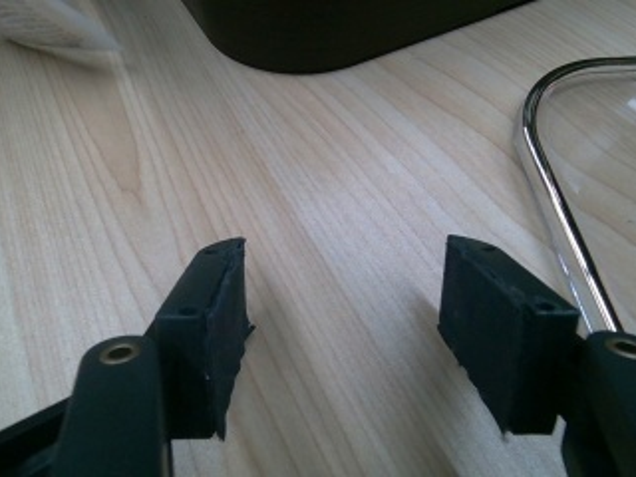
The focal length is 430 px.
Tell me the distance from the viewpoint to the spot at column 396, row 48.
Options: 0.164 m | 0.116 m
0.164 m
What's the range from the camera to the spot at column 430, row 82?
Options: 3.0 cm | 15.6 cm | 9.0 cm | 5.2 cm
15.6 cm
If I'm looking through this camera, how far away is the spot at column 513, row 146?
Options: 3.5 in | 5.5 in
5.5 in
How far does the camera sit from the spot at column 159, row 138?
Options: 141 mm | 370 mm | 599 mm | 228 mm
141 mm
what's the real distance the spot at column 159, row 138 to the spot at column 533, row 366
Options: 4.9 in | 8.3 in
4.9 in
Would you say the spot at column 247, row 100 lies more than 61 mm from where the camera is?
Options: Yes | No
Yes
